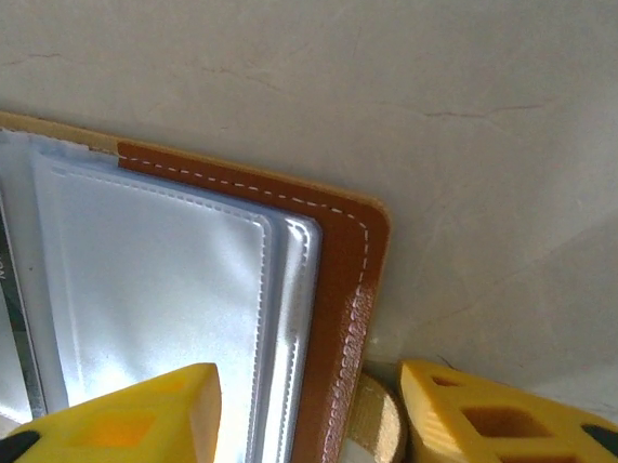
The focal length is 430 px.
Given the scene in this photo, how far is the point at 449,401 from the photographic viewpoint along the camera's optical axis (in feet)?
0.235

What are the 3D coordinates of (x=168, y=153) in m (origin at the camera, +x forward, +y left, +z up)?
(0.087, 0.029, 0.016)

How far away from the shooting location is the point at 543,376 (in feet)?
0.271

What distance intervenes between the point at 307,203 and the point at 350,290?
0.78 inches

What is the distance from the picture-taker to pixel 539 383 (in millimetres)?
84

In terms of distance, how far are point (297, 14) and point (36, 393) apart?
146 millimetres

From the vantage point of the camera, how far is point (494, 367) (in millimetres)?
85

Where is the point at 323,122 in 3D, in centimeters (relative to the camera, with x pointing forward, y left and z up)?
(7.6, -0.3, 2.0)

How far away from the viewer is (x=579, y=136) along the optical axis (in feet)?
0.213

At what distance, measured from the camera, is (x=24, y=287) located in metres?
0.120

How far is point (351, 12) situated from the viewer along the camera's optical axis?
0.068 m

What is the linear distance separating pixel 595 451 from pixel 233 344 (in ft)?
0.231

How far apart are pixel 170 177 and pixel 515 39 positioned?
6.8 centimetres

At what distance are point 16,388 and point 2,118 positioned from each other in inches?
3.82

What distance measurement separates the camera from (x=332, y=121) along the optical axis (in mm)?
76

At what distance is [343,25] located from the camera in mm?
69

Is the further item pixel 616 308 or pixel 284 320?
pixel 284 320

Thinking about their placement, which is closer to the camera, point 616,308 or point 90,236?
point 616,308

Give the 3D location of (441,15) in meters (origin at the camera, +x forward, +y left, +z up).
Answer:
(0.064, -0.020, 0.033)

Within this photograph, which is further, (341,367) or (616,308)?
(341,367)

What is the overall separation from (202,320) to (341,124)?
0.056m
